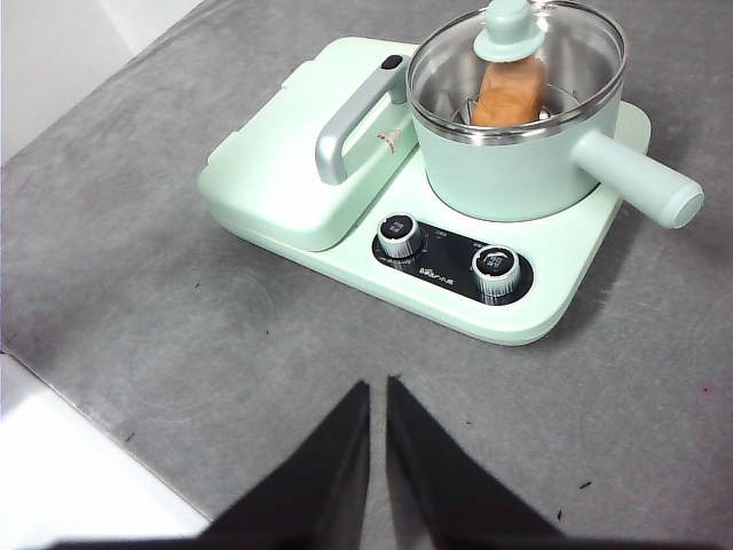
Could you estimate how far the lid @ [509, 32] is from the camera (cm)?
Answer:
35.5 centimeters
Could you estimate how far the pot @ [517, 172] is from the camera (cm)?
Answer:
36.8 centimeters
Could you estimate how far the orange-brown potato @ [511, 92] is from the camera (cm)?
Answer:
38.0 centimeters
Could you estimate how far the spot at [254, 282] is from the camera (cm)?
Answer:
51.7 centimeters
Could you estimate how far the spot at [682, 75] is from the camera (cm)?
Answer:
54.2 centimeters
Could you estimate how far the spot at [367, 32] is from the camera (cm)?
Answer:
75.4 centimeters
